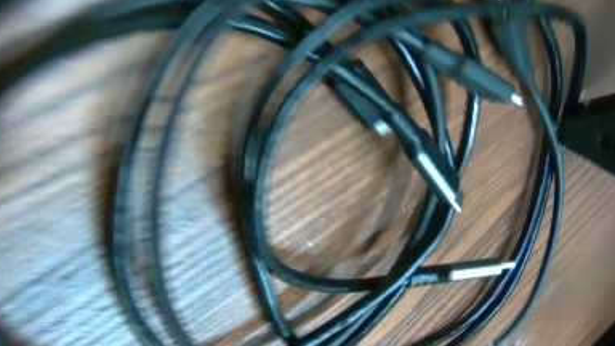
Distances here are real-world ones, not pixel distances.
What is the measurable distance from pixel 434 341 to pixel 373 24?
0.496ft

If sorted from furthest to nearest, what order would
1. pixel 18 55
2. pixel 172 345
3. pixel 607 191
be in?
1. pixel 607 191
2. pixel 172 345
3. pixel 18 55

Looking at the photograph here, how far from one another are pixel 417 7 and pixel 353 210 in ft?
0.223

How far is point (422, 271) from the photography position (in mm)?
205

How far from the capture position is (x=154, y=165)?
0.131m

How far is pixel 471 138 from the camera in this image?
0.196 metres

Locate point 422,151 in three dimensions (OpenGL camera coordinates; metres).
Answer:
(0.037, 0.007, -0.169)

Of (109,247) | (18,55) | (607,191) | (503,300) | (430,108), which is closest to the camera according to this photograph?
(18,55)

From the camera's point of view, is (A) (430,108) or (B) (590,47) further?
(B) (590,47)

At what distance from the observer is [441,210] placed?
0.192m

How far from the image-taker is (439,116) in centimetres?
17.8

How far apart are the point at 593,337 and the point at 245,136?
0.333m

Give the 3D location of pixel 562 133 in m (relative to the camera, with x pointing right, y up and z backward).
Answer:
(0.110, 0.017, -0.224)

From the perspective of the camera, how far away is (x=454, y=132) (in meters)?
0.195

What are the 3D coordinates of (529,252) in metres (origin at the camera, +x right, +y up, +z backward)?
(0.108, -0.039, -0.251)

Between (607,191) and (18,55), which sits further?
(607,191)

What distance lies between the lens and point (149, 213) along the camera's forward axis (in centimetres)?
13.4

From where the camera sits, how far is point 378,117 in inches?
6.42

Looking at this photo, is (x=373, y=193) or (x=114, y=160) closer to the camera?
(x=114, y=160)

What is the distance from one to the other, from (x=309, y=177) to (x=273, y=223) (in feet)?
0.060

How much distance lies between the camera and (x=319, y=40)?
0.466 feet

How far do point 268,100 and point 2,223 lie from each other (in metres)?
0.071
